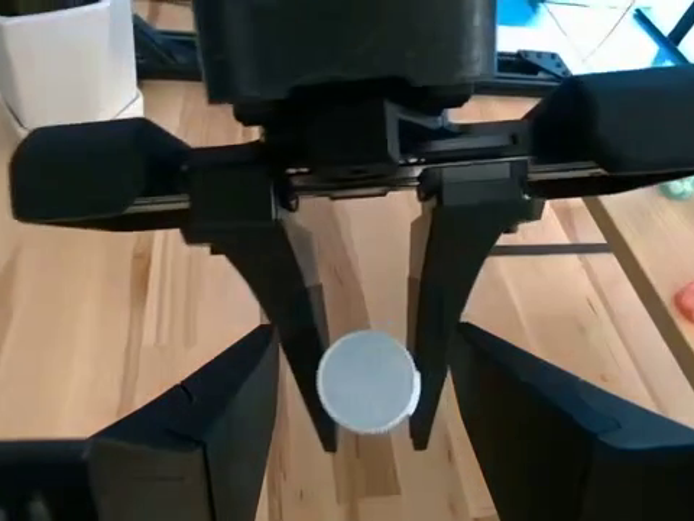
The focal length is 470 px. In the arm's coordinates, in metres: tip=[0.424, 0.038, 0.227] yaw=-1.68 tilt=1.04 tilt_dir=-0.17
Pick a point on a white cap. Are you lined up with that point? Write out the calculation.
White cap: at (367, 374)
Going straight down, the gripper lands at: (362, 368)
Offset right in the picture ≈ 0.001 m
Offset up in the picture ≈ -0.001 m
Picture right, in the arm's axes = (cos(yaw), sin(yaw)) = (cos(-1.68), sin(-1.68)) = (-0.109, -0.994)
Picture up, in the arm's axes = (-sin(yaw), cos(yaw)) = (0.994, -0.109)
Move = offset right × picture right + offset up × picture up = 0.001 × (-0.109, -0.994) + (-0.001) × (0.994, -0.109) = (-0.001, -0.001) m
Goal = tip + move = (0.424, 0.038) + (-0.001, -0.001) = (0.423, 0.037) m
Length of the move = √((-0.001)² + (-0.001)²) = 0.001 m
Lined up (within 0.02 m)? 0.001 < 0.02, so yes
